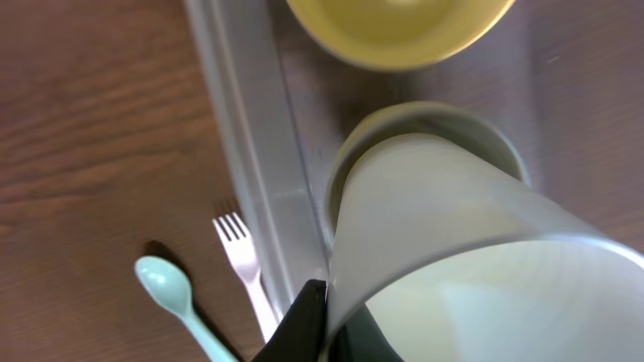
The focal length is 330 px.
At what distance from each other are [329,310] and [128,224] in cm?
22.9

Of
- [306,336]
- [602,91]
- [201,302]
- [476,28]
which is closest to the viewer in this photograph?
[306,336]

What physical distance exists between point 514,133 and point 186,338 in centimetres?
29.9

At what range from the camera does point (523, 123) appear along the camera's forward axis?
0.720 ft

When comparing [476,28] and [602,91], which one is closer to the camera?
[476,28]

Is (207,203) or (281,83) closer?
(281,83)

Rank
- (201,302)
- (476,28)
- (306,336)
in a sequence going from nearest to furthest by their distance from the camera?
(306,336), (476,28), (201,302)

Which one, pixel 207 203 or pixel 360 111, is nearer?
pixel 360 111

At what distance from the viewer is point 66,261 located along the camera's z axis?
0.259m

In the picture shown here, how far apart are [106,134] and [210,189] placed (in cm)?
8.4

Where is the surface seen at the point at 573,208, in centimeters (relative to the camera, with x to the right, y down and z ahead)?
(17.8, 1.9, 23.1)

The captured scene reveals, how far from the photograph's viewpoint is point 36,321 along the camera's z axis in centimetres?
27.3

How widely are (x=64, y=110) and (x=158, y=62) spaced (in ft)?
0.259

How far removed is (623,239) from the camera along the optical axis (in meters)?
0.235

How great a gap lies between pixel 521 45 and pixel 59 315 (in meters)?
0.407

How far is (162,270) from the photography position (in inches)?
9.93

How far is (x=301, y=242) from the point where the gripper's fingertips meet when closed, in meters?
0.153

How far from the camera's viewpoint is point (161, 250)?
25.3cm

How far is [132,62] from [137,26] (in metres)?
0.024

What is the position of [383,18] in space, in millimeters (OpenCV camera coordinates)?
(37, -102, 203)

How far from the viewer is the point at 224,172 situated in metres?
0.237

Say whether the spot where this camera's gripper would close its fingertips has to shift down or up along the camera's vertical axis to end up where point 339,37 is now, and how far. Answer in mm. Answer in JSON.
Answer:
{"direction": "up", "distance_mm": 107}

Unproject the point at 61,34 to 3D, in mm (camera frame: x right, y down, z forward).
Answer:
(-178, -100, 219)

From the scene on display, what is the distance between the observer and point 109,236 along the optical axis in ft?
0.828

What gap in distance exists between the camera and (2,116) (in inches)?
9.21

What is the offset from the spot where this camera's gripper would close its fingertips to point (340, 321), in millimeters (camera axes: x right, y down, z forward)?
(4, -4, -26)

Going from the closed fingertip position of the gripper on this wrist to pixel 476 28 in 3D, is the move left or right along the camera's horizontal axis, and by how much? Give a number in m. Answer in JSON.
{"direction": "right", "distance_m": 0.076}
